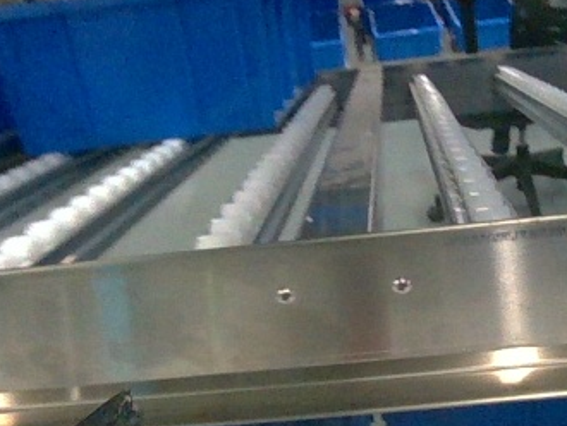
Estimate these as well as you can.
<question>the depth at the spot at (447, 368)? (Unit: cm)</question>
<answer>34.0 cm.</answer>
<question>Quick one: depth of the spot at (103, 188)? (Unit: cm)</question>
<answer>63.6 cm.</answer>
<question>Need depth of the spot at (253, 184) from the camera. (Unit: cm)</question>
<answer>54.2 cm.</answer>
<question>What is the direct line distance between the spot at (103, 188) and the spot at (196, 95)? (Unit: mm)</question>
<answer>252 mm.</answer>
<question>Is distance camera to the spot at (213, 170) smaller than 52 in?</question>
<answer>Yes.</answer>
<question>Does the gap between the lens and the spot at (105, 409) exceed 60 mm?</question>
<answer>Yes.</answer>
